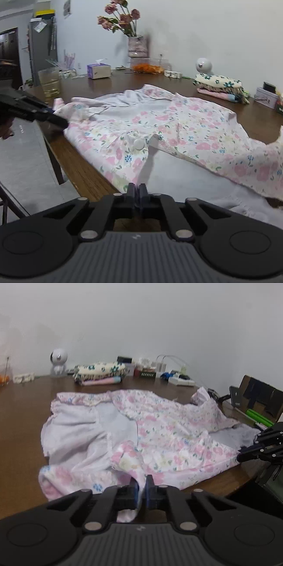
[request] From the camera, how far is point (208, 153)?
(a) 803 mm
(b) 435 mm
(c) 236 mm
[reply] (c)
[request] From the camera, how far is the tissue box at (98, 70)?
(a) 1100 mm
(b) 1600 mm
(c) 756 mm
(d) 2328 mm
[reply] (c)
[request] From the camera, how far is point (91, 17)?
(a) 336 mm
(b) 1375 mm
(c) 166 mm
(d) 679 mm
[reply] (b)
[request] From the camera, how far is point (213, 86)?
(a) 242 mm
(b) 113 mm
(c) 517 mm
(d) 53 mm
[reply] (c)
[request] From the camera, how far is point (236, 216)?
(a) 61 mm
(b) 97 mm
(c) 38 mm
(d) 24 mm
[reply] (a)
